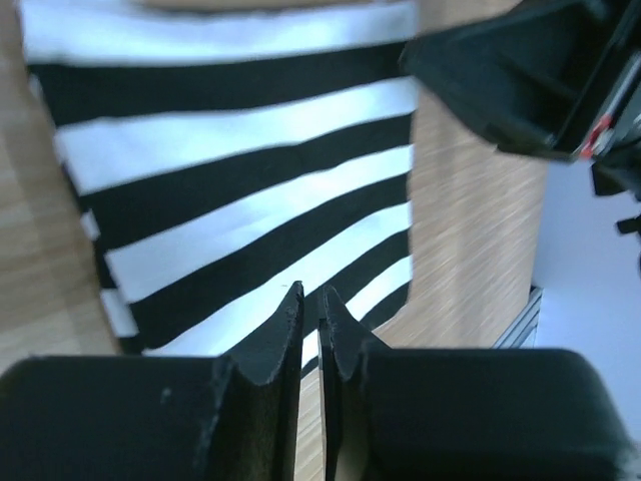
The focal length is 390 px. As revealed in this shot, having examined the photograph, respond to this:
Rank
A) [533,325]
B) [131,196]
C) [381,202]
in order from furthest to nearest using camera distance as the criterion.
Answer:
[533,325] > [381,202] > [131,196]

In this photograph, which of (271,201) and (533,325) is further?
(533,325)

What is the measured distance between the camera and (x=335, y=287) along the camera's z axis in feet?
0.72

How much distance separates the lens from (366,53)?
0.20m

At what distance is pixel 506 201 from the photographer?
1.513ft

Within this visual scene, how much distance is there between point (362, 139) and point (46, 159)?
14.7 cm

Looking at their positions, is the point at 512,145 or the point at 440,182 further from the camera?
the point at 440,182

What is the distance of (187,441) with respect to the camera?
2.9 centimetres

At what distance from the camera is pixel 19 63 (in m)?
0.12

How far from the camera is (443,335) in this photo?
411 millimetres

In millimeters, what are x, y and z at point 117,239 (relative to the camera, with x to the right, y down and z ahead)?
(-73, -1, 140)

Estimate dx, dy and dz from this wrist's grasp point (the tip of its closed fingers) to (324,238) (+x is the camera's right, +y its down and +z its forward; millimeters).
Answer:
(5, -20, 62)

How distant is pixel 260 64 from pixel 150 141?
56 mm

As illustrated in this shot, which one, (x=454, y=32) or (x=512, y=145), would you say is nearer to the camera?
(x=454, y=32)

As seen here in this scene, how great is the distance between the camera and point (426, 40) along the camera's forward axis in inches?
6.30

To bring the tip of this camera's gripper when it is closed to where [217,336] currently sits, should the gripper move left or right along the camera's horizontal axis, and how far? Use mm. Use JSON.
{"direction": "left", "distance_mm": 42}

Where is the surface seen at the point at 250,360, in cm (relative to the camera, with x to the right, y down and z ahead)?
(-1.4, 2.3, 7.7)

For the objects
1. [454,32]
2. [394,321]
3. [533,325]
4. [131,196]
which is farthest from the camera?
[533,325]

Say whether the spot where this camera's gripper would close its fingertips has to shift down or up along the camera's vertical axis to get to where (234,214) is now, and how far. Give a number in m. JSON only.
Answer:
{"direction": "up", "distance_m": 0.030}

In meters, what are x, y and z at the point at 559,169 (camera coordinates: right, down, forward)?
(0.352, -0.108, 0.576)

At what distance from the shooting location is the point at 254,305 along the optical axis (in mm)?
183

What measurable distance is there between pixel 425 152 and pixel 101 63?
0.783ft

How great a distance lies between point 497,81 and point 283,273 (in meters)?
0.13

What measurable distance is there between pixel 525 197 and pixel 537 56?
37.1cm

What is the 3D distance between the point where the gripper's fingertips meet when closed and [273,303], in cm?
4.9

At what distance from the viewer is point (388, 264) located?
9.91 inches

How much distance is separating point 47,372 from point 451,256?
380 millimetres
